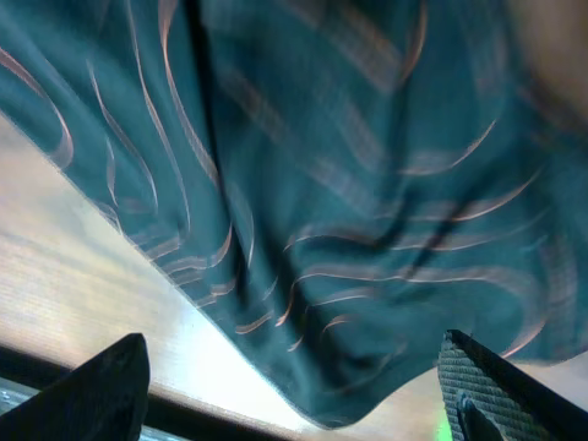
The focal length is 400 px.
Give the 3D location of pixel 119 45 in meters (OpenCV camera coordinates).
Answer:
(-0.056, -0.056, 0.126)

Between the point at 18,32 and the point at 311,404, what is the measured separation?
8.49 inches

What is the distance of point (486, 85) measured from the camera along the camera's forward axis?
0.357 feet

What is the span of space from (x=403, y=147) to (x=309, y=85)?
0.04m

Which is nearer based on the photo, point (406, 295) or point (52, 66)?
point (52, 66)

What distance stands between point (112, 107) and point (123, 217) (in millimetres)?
53

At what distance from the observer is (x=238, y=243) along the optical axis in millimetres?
167

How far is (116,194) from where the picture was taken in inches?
6.58

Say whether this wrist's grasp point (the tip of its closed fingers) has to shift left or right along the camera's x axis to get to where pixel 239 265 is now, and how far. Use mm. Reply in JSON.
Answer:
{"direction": "left", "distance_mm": 23}

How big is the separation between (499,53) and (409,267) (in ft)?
0.27

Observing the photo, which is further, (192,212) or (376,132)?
(192,212)

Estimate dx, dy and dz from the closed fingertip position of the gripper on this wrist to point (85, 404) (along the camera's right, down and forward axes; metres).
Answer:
(-0.035, -0.003, -0.028)

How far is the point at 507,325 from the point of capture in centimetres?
16.2

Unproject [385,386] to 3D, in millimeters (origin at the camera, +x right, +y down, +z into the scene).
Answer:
(47, 86, 205)

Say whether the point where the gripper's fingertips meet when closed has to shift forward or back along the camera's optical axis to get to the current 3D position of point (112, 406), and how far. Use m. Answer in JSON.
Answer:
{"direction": "back", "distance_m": 0.018}

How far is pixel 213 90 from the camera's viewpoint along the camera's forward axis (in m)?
0.13

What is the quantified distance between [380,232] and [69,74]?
0.12 metres

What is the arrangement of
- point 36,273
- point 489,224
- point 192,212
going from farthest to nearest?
1. point 36,273
2. point 192,212
3. point 489,224

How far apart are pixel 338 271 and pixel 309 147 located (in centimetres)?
5.7

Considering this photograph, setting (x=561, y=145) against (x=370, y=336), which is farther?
(x=370, y=336)

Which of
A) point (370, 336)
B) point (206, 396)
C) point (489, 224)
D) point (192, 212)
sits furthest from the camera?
point (206, 396)

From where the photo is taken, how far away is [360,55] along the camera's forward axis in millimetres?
112

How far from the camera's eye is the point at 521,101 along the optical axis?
110mm

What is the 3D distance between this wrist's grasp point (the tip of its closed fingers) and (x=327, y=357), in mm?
114

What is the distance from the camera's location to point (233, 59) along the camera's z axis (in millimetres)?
120

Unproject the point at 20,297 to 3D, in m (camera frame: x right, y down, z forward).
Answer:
(-0.167, 0.047, 0.240)

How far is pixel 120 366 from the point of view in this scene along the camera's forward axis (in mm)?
80
